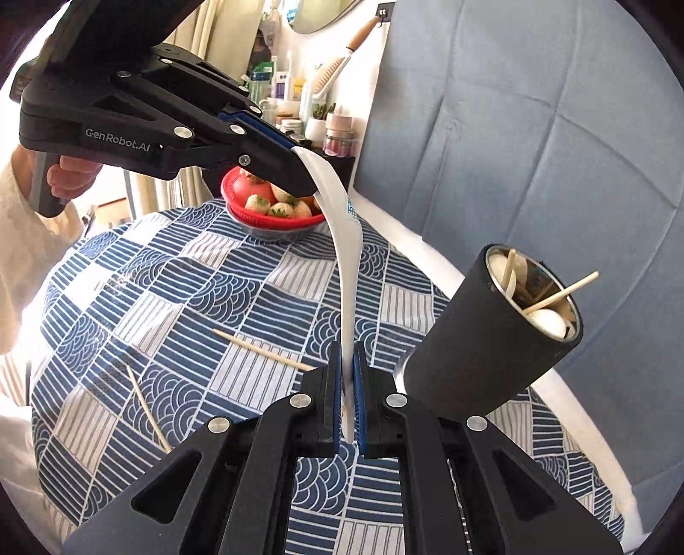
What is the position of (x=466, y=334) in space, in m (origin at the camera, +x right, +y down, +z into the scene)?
(0.087, 0.035, 0.166)

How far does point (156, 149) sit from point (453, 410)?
10.03 inches

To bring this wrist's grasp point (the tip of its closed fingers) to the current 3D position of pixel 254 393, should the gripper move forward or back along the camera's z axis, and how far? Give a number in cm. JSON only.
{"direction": "forward", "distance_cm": 9.0}

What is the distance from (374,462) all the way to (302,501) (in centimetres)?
7.2

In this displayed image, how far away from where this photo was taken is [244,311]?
286 millimetres

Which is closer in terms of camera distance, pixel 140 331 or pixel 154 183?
pixel 140 331

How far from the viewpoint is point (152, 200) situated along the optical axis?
84.8 cm

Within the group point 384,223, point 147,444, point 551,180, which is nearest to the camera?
point 147,444

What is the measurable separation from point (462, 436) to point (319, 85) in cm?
56.2

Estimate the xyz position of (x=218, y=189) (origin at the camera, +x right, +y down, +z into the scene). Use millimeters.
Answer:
(-238, -185, 451)

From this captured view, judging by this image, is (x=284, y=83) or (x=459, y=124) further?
(x=284, y=83)

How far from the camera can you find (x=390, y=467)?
0.621ft

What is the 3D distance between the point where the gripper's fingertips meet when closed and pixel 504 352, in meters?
0.10

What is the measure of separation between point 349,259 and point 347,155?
530 mm

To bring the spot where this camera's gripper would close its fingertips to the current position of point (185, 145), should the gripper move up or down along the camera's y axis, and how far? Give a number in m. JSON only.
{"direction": "up", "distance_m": 0.080}

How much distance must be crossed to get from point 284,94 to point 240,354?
73.9 centimetres

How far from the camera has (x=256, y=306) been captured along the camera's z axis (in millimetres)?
294

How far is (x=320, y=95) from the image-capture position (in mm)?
417

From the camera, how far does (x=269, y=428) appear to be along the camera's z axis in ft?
0.21

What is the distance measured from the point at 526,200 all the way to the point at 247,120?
350 millimetres

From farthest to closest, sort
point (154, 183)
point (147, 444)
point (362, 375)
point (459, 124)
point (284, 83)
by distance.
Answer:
point (154, 183) → point (284, 83) → point (459, 124) → point (147, 444) → point (362, 375)

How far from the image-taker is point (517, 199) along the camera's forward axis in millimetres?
292

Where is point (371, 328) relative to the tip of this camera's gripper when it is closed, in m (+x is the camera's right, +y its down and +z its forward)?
(0.034, 0.015, 0.172)

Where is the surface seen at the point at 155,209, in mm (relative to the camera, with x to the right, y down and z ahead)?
(-779, -312, 874)

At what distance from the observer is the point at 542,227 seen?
0.889 feet

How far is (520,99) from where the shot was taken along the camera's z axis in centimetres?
22.9
